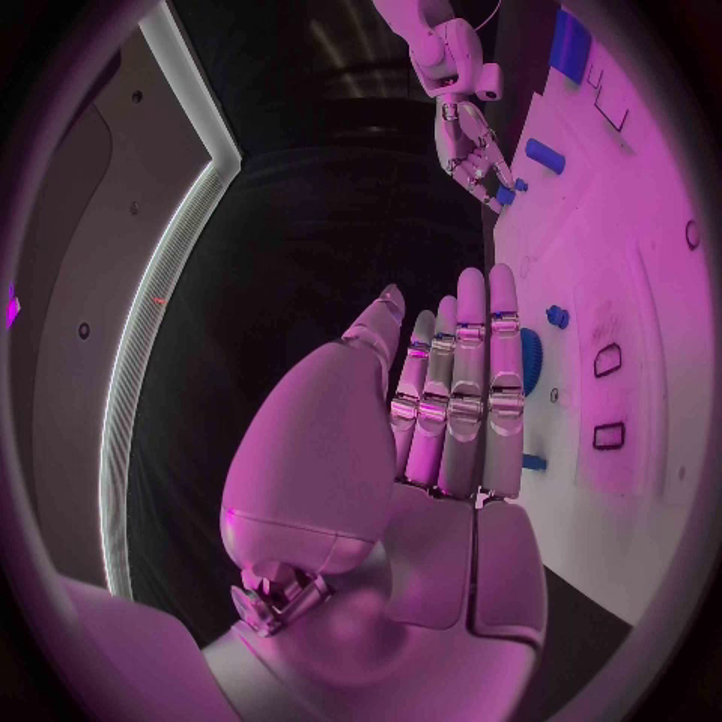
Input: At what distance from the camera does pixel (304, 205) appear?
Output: ~38.7 inches
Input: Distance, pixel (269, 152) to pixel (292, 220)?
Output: ~24.7 inches
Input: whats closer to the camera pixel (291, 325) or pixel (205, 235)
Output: pixel (291, 325)
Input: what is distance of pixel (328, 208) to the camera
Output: ~38.0 inches
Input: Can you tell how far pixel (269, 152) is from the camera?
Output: ~41.7 inches
